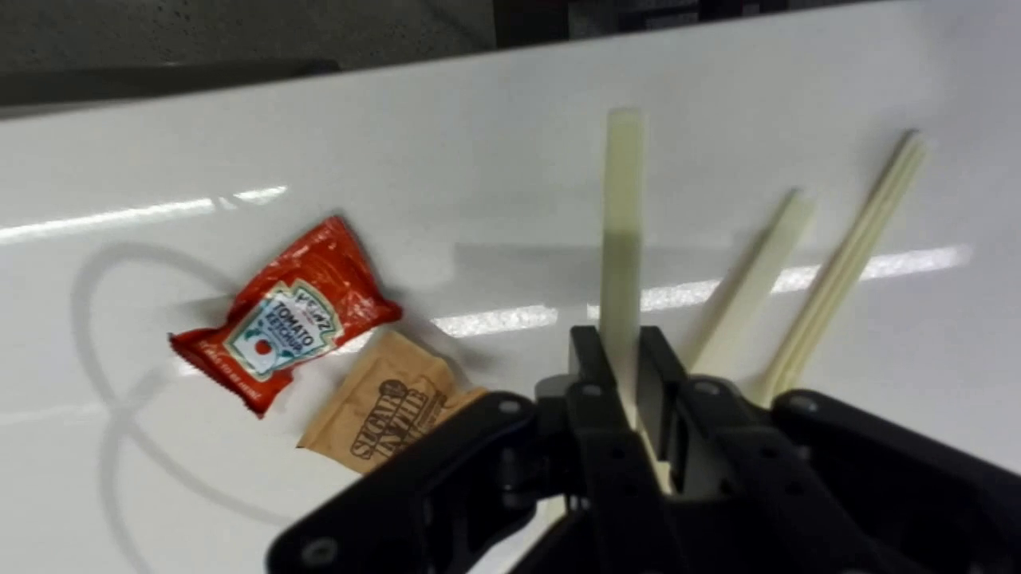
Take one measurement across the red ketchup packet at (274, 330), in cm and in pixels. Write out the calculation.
Physical size ≈ 6.1 cm
Endpoints: (210, 377), (367, 265)
Size in pixels = √((367 − 210)² + (377 − 265)²) = 193 px
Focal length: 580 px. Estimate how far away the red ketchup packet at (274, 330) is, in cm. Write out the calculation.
Distance = focal length × physical size / size in pixels = 580 × 6.1 / 193 = 18.3 cm
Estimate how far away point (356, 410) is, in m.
0.20
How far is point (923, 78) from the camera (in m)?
0.18
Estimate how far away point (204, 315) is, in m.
0.19
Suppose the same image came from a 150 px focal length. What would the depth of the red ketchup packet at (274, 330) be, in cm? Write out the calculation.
Distance = focal length × physical size / size in pixels = 150 × 6.1 / 193 = 4.7 cm
